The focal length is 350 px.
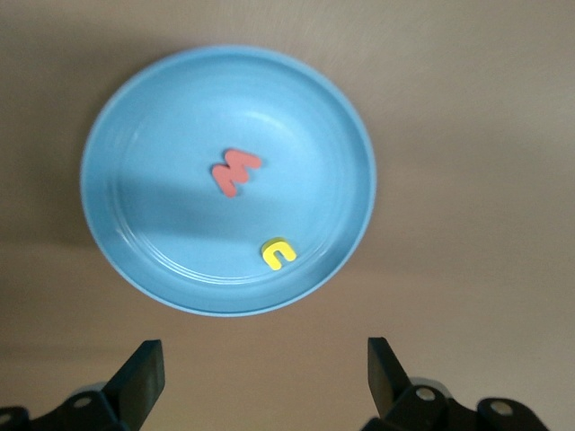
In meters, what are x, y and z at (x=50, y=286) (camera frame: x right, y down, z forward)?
(-0.187, 0.055, 0.270)

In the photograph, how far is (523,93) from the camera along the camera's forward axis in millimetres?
270

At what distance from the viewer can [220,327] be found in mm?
317

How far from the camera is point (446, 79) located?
25.5 centimetres

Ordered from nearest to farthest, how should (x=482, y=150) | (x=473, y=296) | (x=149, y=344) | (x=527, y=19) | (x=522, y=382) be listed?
(x=149, y=344)
(x=527, y=19)
(x=482, y=150)
(x=473, y=296)
(x=522, y=382)

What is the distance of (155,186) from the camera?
242 millimetres

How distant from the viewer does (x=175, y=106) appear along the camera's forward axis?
221 millimetres

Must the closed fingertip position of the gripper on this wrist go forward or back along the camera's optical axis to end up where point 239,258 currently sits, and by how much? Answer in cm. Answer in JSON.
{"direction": "forward", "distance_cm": 11.6}

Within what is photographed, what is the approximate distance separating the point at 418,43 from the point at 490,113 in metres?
0.09

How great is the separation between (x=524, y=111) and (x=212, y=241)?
270mm

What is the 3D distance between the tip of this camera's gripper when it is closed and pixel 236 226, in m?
0.12

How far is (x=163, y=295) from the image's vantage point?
265 millimetres

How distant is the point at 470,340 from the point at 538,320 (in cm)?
8.5

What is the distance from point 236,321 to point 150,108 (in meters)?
0.20

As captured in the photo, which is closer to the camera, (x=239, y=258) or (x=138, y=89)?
(x=138, y=89)

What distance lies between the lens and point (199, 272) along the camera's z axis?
0.28 meters

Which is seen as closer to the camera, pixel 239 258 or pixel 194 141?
pixel 194 141

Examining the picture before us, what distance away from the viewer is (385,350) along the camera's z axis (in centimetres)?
13.4

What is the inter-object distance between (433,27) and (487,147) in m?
0.11

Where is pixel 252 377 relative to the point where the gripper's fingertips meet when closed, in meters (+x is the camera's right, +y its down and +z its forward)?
(-0.027, 0.104, 0.189)

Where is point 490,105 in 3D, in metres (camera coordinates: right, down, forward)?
(0.157, -0.087, 0.270)

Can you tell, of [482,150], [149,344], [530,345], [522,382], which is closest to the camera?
[149,344]

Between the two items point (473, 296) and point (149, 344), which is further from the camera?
point (473, 296)

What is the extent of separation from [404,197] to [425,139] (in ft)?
0.16

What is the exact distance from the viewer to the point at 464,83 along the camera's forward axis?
0.848 ft

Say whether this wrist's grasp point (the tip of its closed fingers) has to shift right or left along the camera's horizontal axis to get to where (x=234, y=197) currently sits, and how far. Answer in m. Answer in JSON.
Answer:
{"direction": "left", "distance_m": 0.030}

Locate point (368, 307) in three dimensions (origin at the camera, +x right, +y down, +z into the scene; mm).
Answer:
(77, 89, 339)
